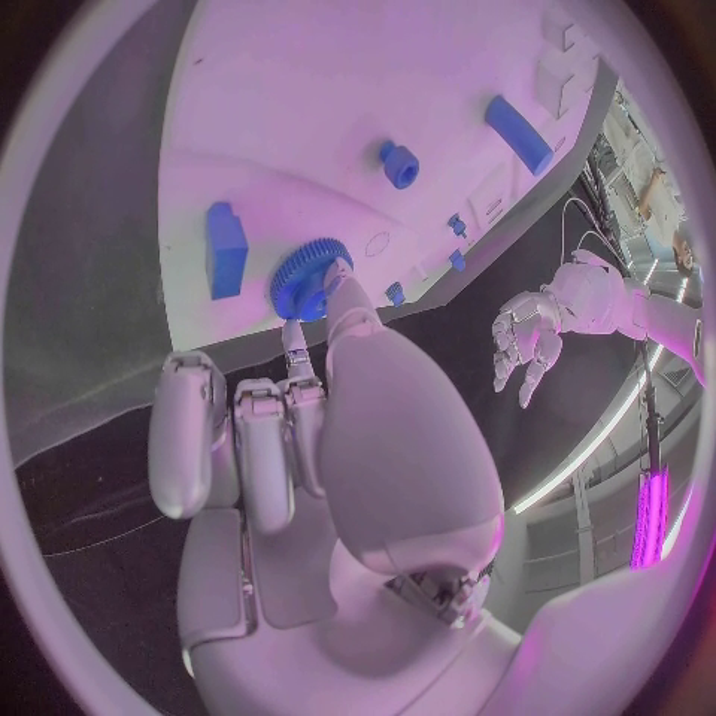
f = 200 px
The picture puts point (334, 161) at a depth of 6.9 cm.
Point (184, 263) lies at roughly 7.2 cm from the camera.
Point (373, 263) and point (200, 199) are 14.8 cm apart.
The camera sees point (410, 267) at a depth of 23.8 cm.
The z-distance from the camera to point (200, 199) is 5.6 cm.
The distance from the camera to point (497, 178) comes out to 13.9 cm.
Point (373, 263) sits 17.9 cm from the camera.
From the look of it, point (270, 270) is 11.5 cm from the camera.
